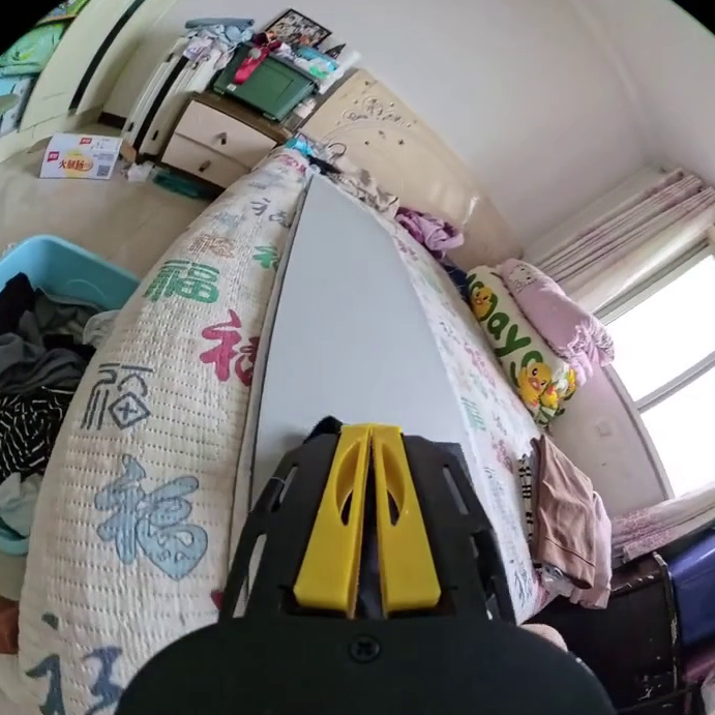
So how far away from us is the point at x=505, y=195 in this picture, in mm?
About 2088 millimetres.
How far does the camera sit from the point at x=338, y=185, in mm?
About 1429 millimetres.
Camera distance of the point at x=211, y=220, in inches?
About 20.3 inches.
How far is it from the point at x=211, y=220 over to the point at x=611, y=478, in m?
About 2.162 metres.
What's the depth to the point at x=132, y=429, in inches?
About 7.7 inches.
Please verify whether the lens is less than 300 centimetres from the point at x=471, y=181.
Yes.
